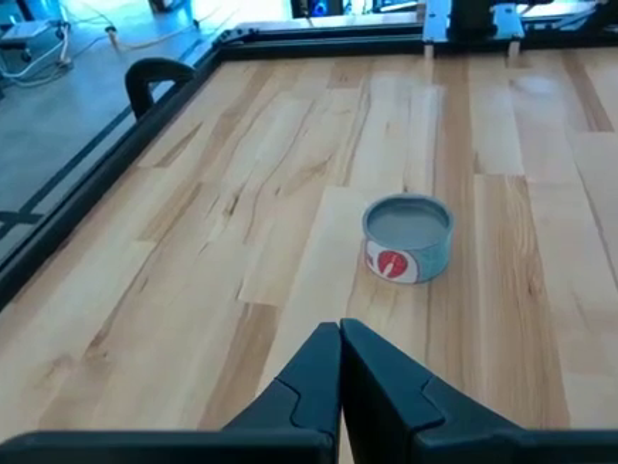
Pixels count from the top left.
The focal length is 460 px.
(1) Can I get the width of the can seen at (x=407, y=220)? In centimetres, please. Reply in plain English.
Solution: The real width of the can seen at (x=407, y=220) is roughly 5.8 cm.
